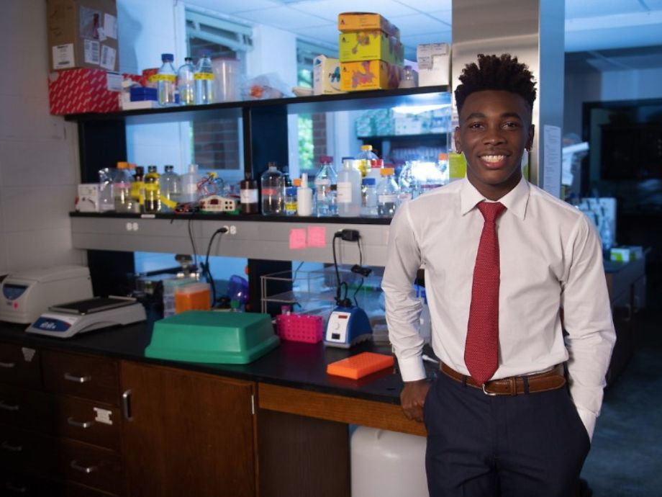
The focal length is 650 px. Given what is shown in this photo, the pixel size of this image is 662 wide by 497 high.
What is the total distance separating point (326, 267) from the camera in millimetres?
3069

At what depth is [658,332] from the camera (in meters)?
5.75

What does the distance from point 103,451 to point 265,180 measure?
1205 mm

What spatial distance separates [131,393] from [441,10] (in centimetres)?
305

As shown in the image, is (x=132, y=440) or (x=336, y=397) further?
(x=132, y=440)

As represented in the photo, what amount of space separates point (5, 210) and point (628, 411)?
352 cm

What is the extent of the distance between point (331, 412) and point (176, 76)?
1.69 m

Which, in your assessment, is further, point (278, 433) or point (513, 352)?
point (278, 433)

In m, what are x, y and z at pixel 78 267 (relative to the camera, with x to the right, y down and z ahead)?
(-1.15, 0.09, 3.04)

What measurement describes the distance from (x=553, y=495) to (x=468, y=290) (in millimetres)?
490

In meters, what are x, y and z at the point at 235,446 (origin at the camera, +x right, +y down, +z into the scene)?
(-0.31, 0.64, 2.13)

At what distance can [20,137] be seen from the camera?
299cm

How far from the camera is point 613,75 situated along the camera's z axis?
637cm

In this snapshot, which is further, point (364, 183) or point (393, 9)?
point (393, 9)

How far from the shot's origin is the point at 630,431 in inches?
140

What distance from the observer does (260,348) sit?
7.42ft

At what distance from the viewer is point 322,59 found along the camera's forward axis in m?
2.45

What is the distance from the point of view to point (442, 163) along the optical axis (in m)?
2.40

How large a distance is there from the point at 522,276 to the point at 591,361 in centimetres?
25

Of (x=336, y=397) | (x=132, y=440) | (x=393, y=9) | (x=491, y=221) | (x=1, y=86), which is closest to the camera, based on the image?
(x=491, y=221)

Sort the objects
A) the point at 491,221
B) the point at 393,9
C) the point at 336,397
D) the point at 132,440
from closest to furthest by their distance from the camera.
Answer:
the point at 491,221 < the point at 336,397 < the point at 132,440 < the point at 393,9

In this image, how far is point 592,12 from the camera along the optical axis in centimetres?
414

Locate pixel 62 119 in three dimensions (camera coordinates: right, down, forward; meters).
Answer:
(-1.26, -0.61, 3.15)
